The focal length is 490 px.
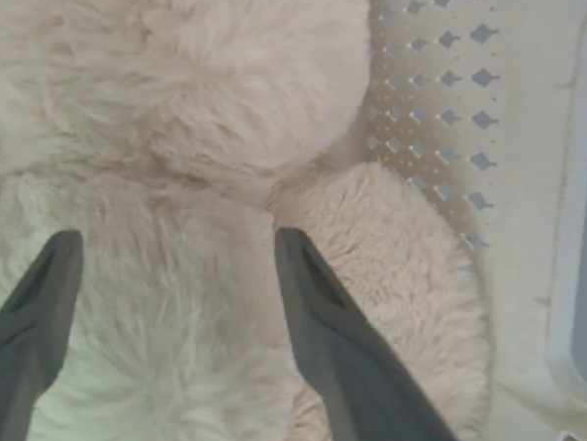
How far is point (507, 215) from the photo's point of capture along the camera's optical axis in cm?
16.2

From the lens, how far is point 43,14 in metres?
0.115

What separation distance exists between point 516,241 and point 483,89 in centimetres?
4.8

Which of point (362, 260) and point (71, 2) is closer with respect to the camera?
point (71, 2)

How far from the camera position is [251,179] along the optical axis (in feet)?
0.469

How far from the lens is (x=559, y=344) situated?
0.147 m

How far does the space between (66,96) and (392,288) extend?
10.7cm

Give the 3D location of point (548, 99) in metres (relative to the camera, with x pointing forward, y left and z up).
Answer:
(0.146, -0.067, 0.033)

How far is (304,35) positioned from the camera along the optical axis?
0.464 ft

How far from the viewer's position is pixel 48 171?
0.119m

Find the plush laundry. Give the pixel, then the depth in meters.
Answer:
(159, 55), 0.123 meters

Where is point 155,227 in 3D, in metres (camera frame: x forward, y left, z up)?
(0.114, 0.034, -0.002)

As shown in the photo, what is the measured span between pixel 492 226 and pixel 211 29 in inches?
4.17

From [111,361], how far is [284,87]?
3.47 inches

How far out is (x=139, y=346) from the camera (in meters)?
0.107

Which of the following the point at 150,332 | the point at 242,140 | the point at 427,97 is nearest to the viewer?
the point at 150,332

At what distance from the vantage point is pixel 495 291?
16.5cm

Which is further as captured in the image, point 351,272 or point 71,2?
point 351,272
